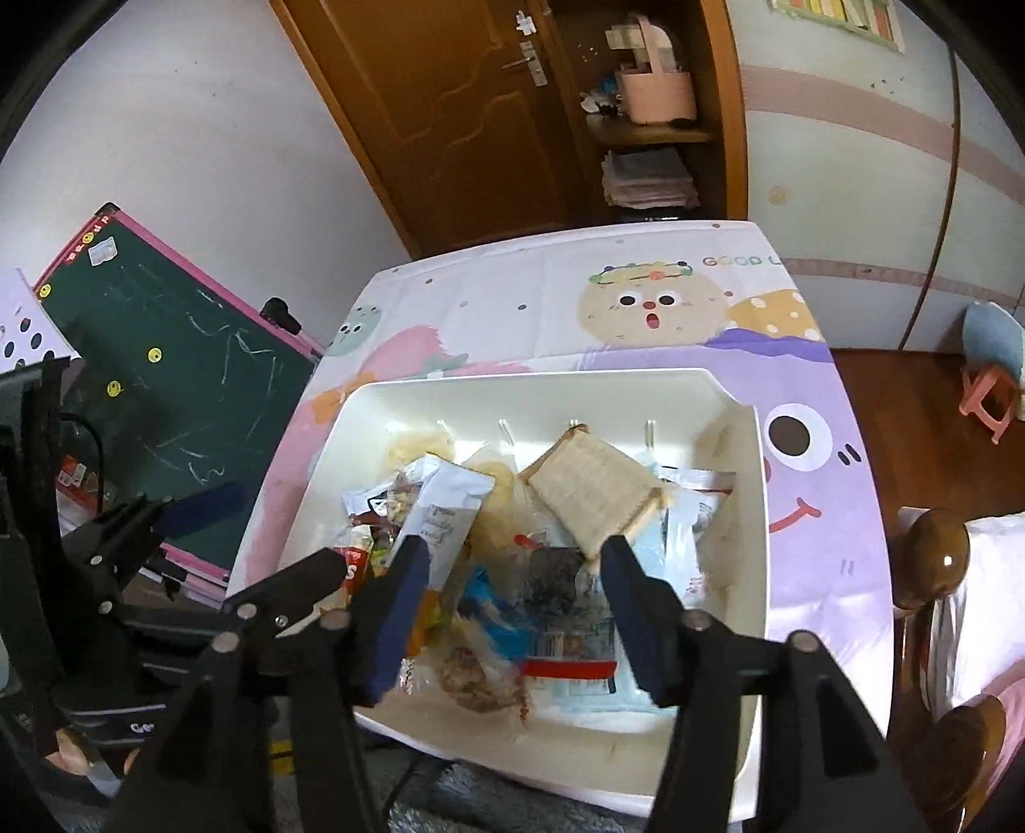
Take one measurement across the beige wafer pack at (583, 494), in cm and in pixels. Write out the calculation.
Actual span ≈ 5.7 cm
Endpoints: (556, 518), (630, 457)
Span in the image = √((630 − 556)² + (518 − 457)²) = 96 px
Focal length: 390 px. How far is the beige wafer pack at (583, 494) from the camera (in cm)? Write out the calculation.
Depth = focal length × actual span / span in the image = 390 × 5.7 / 96 = 23.2 cm
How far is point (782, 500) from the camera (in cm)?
24.3
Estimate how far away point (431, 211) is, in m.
1.457
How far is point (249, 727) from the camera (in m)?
0.046
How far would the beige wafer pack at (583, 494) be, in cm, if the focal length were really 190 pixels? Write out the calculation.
Depth = focal length × actual span / span in the image = 190 × 5.7 / 96 = 11.3 cm
